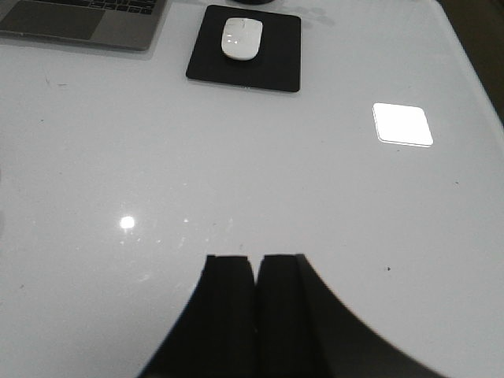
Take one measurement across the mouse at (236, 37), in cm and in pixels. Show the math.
Actual size ≈ 5.7 cm
Edge pixels: (222, 35), (260, 42)
Apparent size = √((260 - 222)² + (42 - 35)²) = 39 px
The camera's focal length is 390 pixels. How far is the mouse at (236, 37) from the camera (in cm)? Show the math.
Depth = focal length × actual size / apparent size = 390 × 5.7 / 39 = 57.0 cm
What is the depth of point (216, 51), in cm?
58.9
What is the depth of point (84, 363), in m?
0.313
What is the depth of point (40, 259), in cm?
36.4
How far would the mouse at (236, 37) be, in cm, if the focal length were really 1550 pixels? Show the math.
Depth = focal length × actual size / apparent size = 1550 × 5.7 / 39 = 226.5 cm
